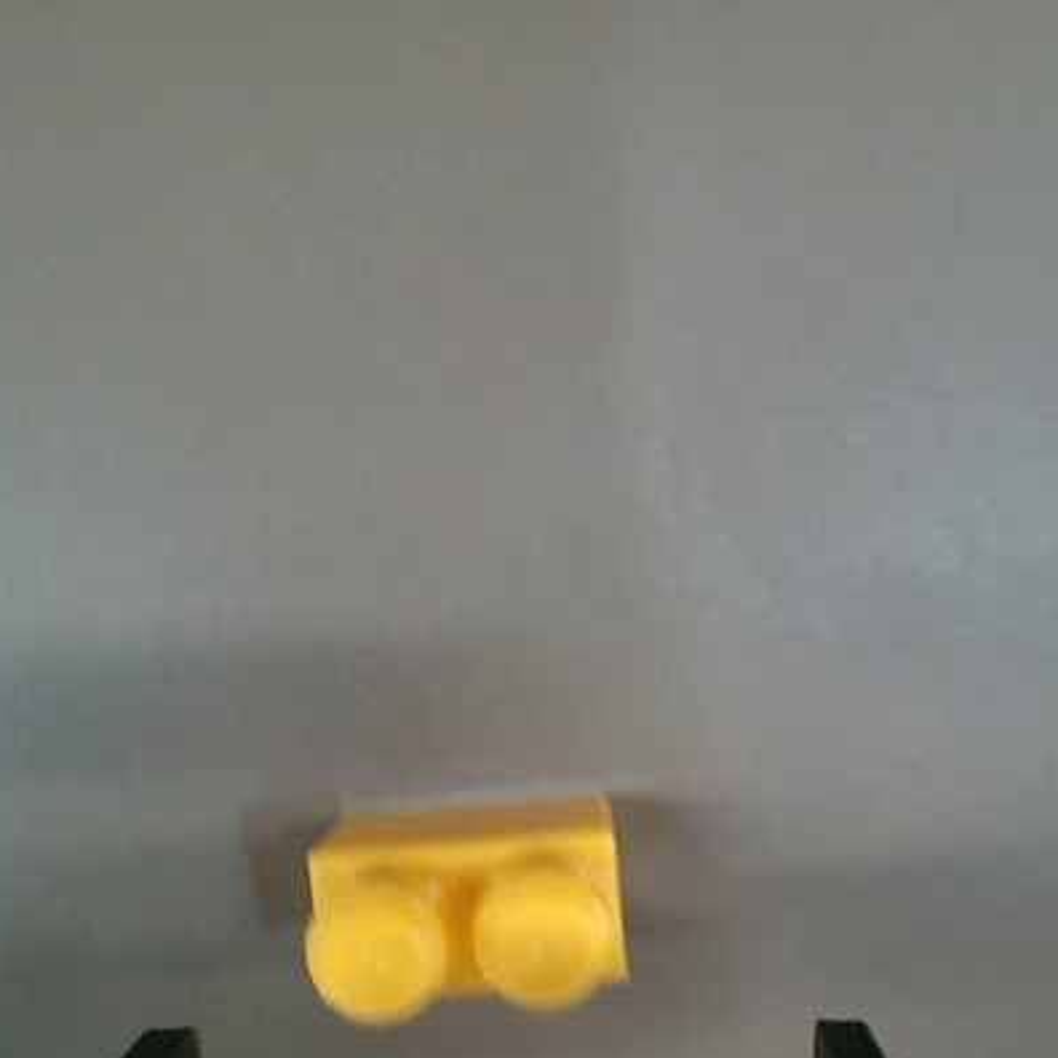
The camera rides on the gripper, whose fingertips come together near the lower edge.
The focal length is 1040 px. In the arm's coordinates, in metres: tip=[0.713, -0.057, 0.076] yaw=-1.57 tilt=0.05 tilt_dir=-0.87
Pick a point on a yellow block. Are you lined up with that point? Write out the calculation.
Yellow block: at (495, 896)
Where the gripper would land: (517, 962)
Gap right in the picture ≈ -0.004 m
Gap up in the picture ≈ 0.012 m
Picture right, in the arm's axes = (cos(yaw), sin(yaw)) = (cos(-1.57), sin(-1.57)) = (0.001, -1.000)
Picture up, in the arm's axes = (-sin(yaw), cos(yaw)) = (1.000, 0.001)
Move = gap right × picture right + gap up × picture up = -0.004 × (0.001, -1.000) + 0.012 × (1.000, 0.001) = (0.012, 0.004) m
New position = tip + move = (0.713, -0.057) + (0.012, 0.004) = (0.725, -0.053) m
Distance to move = √(0.012² + 0.004²) = 0.013 m
Lined up (within 0.02 m)? 0.013 < 0.02, so yes
